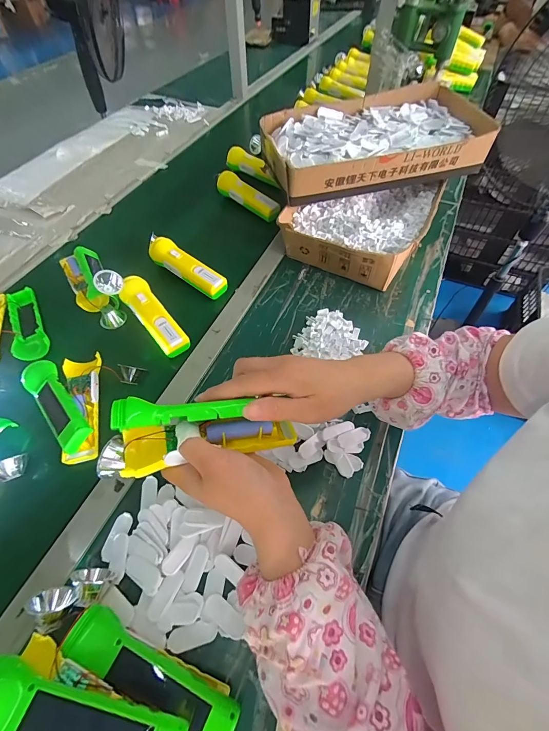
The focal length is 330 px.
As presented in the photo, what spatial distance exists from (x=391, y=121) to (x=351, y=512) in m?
0.77

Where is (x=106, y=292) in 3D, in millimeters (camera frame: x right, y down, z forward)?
(-281, -123, 549)

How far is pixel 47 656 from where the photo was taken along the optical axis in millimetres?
268

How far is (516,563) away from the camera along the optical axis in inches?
8.38

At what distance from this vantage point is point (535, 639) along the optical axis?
18.5cm

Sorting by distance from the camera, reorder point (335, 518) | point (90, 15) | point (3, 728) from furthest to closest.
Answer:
point (90, 15)
point (335, 518)
point (3, 728)

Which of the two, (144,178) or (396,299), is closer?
(396,299)

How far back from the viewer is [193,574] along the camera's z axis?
1.165 feet

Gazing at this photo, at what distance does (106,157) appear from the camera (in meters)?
0.89

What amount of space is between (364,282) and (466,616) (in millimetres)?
506

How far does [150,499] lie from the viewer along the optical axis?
0.38 meters

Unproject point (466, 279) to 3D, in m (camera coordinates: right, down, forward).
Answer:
(0.943, -0.423, 1.609)

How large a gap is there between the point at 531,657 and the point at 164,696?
0.29 meters

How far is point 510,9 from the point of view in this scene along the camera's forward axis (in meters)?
1.39

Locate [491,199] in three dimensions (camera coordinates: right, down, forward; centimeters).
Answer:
(89.4, -68.5, 134.9)

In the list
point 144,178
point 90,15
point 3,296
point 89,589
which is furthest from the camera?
point 90,15

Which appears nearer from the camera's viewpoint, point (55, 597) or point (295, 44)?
point (55, 597)

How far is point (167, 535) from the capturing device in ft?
1.21

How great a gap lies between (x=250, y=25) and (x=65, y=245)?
171.5cm

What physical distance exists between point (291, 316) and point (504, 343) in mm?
311

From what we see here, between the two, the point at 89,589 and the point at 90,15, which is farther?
the point at 90,15

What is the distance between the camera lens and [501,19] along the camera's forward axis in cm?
141.0

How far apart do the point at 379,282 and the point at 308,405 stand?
38.9cm
